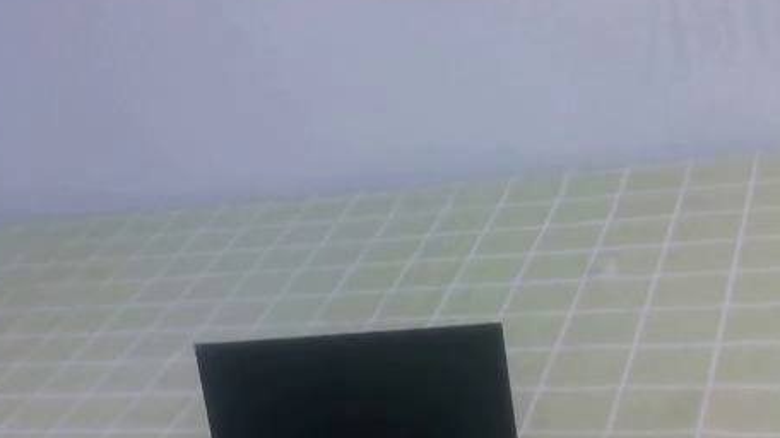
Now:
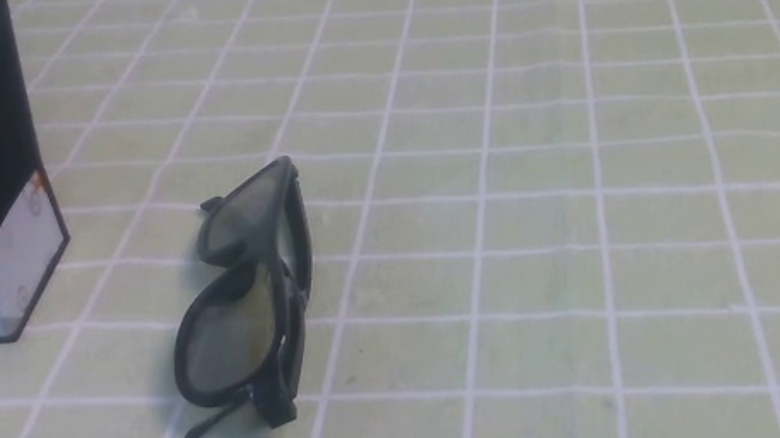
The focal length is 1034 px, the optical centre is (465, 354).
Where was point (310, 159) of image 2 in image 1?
[734, 437]
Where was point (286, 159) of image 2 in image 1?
out of view
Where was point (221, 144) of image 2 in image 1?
[652, 415]
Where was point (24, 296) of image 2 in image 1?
out of view
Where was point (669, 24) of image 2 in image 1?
out of view
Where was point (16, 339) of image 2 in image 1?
out of view
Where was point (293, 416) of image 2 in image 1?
out of view
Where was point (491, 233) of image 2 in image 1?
out of view
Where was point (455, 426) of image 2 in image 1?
out of view
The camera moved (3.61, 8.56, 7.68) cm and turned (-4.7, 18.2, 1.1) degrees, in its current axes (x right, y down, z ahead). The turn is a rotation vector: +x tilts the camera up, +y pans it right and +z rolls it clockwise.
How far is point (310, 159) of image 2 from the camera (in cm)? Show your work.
In image 1: (734, 437)
Lens distortion: small
Without the rotation = (734, 437) rotated by (4.7, -18.2, -1.1) degrees = (400, 348)
Shift in y = 348 - 159 = 189 px
Pixels from centre = 348 - 354 = -6 px
Depth = (focal length × move down - pixels from centre × move ahead) / shift = (1034 × 8.56 - (-6) × 7.68) / 189 = (8851.04 - (-46.08)) / 189 = 8897.12 / 189 = 47.1 cm
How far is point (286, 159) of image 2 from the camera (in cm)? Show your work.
In image 1: out of view, so can't triangulate
Depth by eye ≈ 42.8 cm
